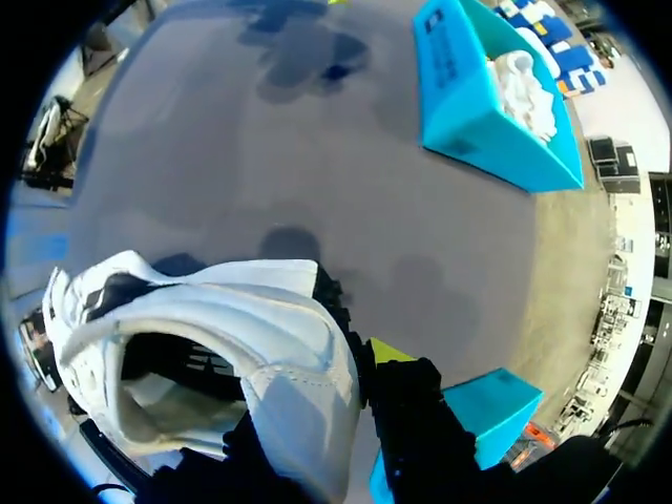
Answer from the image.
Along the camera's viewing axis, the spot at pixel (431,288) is 30 cm out.
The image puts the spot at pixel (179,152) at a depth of 20 cm.
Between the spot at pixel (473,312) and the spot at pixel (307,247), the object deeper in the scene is the spot at pixel (473,312).
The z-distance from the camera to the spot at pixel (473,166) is 30 cm.
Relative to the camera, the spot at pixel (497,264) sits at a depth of 34 cm.
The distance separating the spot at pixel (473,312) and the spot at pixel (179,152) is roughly 51 cm.
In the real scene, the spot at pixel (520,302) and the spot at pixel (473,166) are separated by 31 cm, point to point.
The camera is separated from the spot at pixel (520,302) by 37 cm.
